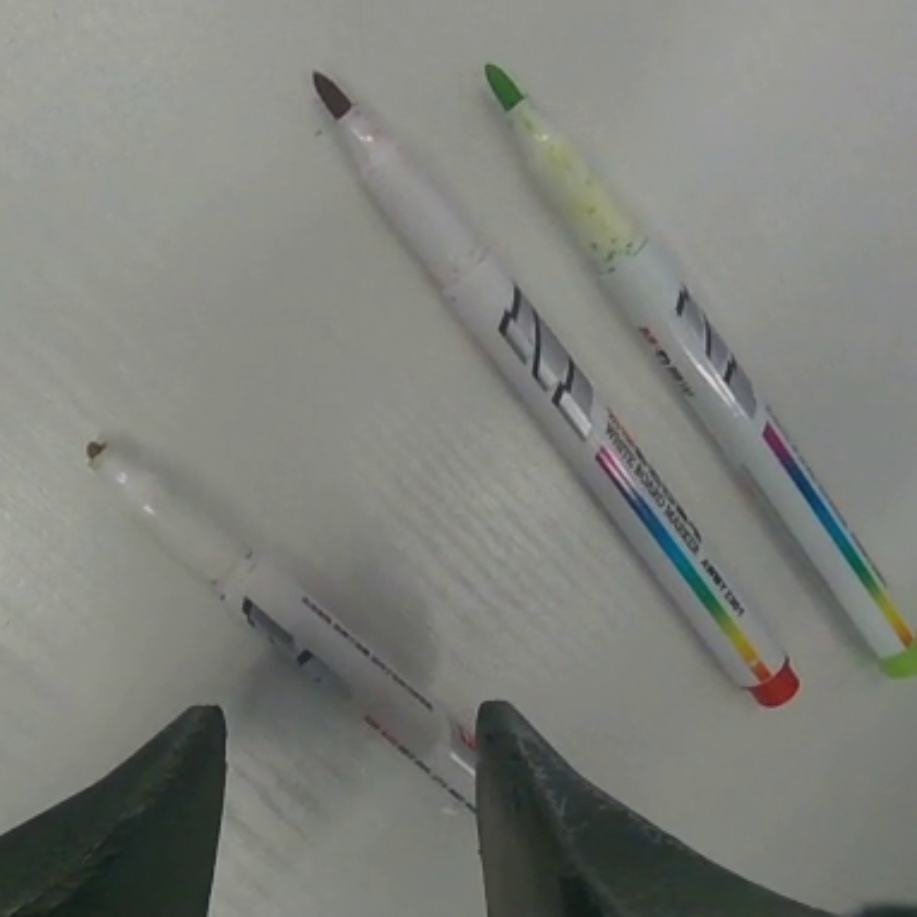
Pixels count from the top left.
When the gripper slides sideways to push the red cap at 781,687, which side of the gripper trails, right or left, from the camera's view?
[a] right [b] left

b

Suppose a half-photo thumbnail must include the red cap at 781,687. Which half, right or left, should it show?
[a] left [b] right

b

